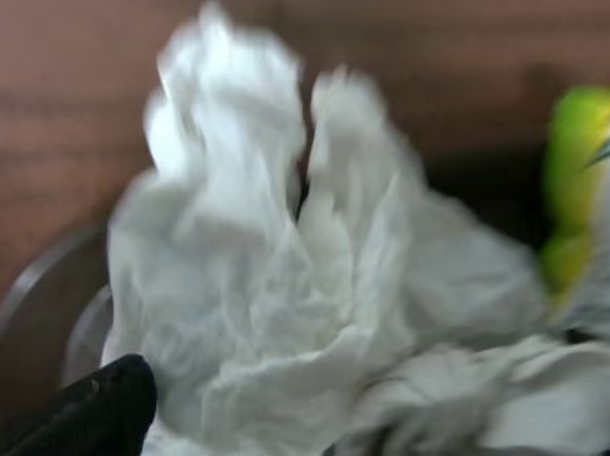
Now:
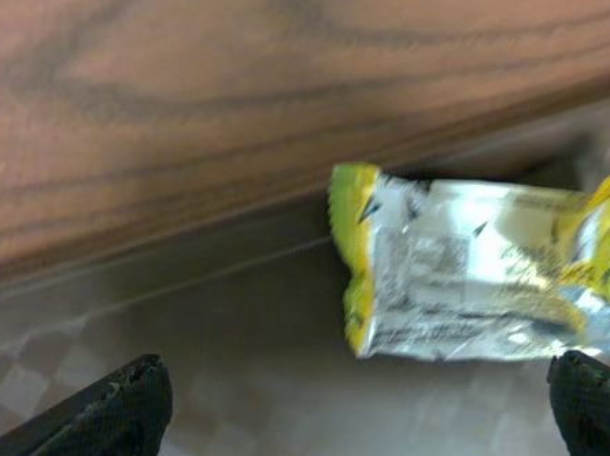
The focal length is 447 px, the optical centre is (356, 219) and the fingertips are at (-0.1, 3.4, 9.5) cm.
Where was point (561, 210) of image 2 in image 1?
out of view
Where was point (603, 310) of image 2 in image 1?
out of view
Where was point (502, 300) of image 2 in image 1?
out of view
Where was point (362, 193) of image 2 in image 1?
[602, 128]
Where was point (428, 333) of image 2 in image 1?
out of view
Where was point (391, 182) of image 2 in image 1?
out of view
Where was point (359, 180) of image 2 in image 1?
[601, 109]
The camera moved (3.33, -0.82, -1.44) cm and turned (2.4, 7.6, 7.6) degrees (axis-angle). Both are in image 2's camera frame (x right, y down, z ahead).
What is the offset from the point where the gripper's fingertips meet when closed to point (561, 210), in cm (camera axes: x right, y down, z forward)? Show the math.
Same point in image 1: out of view, so can't triangulate
Estimated depth ≈ 13.8 cm
Right of the camera = (x - centre x) * depth / focal length = (561 - 356) * 13.8 / 447 = 6.3 cm
Down from the camera = (y - centre y) * depth / focal length = (210 - 219) * 13.8 / 447 = -0.3 cm
Offset = (right, down, depth) - fingertips = (6.3, -0.3, 13.8) - (-0.1, 3.4, 9.5) = (6.4, -3.7, 4.3) cm
Between the fingers? no
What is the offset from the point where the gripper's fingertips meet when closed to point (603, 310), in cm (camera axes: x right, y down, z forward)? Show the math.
Same point in image 1: out of view, so can't triangulate
Estimated depth ≈ 11.2 cm
Right of the camera = (x - centre x) * depth / focal length = (603 - 356) * 11.2 / 447 = 6.2 cm
Down from the camera = (y - centre y) * depth / focal length = (310 - 219) * 11.2 / 447 = 2.3 cm
Offset = (right, down, depth) - fingertips = (6.2, 2.3, 11.2) - (-0.1, 3.4, 9.5) = (6.3, -1.1, 1.7) cm
Between the fingers? no
